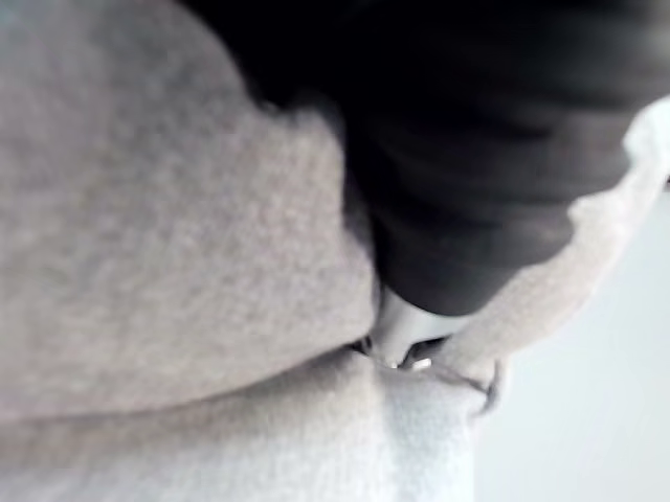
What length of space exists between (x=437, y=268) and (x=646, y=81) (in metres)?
0.04

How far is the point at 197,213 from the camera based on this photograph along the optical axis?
5.4cm

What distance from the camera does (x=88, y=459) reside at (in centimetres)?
6.0

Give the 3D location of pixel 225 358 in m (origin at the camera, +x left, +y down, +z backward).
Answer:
(0.025, 0.020, -0.066)

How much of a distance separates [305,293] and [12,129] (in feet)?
0.16

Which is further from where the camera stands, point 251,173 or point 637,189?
point 637,189

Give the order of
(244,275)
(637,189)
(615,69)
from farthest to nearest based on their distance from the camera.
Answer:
(637,189) → (244,275) → (615,69)

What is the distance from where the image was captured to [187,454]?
7.0 cm

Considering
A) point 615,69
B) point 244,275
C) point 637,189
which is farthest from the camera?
point 637,189

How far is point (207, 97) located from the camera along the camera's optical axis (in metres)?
0.05

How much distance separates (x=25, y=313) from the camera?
46 mm

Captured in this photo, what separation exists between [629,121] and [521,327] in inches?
2.25

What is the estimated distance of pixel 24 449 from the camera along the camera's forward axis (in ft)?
0.17

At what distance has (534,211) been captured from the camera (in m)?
0.05

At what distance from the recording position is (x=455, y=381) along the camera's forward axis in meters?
0.10

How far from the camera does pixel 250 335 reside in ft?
0.22

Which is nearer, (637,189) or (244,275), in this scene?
(244,275)

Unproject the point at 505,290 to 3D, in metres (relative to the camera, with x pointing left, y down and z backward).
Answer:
(-0.040, 0.007, -0.078)

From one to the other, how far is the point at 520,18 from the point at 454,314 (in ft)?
0.17

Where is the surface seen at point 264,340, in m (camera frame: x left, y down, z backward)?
(0.017, 0.017, -0.068)

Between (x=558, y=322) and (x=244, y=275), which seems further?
(x=558, y=322)

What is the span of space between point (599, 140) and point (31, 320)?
0.09 m

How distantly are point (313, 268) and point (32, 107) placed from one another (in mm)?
46
